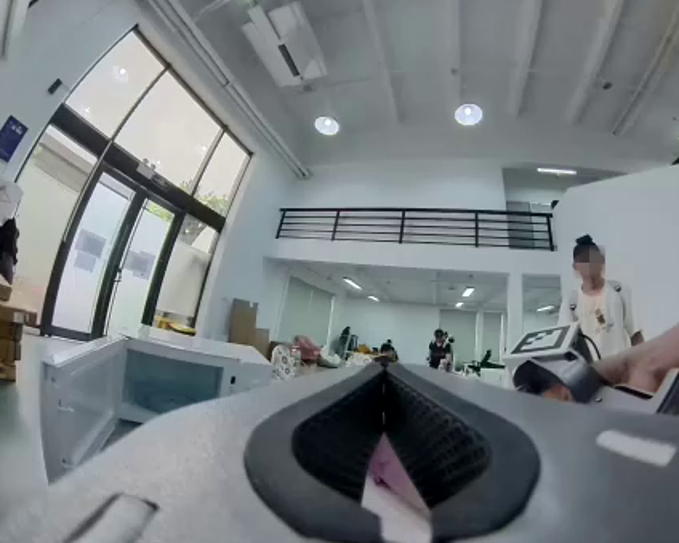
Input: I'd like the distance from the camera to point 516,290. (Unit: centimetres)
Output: around 333.0 centimetres
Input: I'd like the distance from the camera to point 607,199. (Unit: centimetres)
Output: around 188.0 centimetres
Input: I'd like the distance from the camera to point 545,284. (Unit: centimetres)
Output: around 352.2 centimetres
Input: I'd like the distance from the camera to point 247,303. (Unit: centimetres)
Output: around 471.8 centimetres
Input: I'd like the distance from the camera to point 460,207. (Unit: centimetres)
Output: around 397.1 centimetres
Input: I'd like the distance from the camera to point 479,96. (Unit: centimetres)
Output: around 328.2 centimetres
